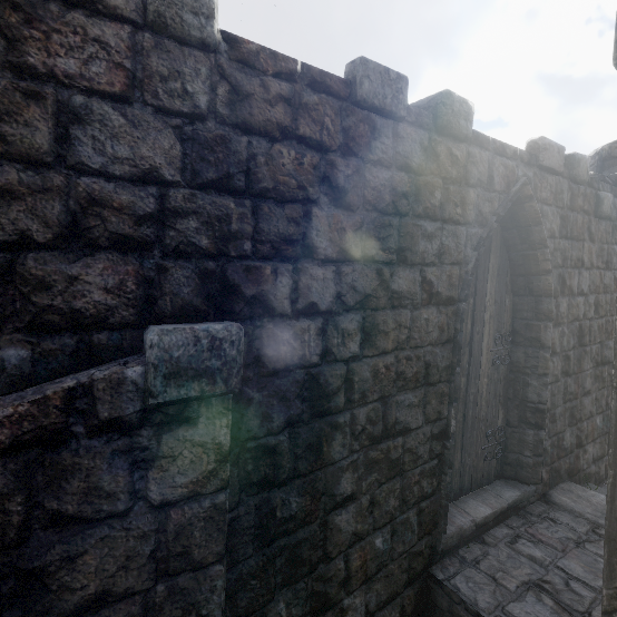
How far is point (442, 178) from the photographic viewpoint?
10.9ft

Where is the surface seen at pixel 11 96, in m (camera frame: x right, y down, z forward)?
(-1.41, -1.02, 1.73)

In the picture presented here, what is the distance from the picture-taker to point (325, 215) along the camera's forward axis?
2.70 metres

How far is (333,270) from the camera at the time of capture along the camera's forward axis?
2808 mm

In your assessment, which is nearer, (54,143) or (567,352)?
(54,143)

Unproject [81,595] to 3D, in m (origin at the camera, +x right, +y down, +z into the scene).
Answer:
(-1.10, 1.40, 1.89)

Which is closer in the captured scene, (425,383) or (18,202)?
(18,202)

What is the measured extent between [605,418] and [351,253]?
632cm

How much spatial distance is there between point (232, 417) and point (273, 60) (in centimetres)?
239

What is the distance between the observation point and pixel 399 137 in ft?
9.77

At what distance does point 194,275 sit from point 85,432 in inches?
37.9

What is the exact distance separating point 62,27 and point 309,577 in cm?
393

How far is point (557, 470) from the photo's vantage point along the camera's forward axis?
534cm

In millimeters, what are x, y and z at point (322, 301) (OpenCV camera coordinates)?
(118, -65, 2784)

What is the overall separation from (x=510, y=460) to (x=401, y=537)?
8.15 ft

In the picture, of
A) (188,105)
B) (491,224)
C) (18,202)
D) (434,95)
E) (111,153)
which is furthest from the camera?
(491,224)

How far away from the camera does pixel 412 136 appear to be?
305 cm

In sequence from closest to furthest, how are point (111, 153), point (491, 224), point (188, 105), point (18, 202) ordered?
point (18, 202)
point (111, 153)
point (188, 105)
point (491, 224)

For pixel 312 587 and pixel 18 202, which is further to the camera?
pixel 312 587

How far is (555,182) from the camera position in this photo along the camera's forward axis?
14.8 ft

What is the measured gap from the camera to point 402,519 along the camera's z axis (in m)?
3.63

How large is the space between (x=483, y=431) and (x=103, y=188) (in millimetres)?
5079

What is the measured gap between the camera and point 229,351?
205cm
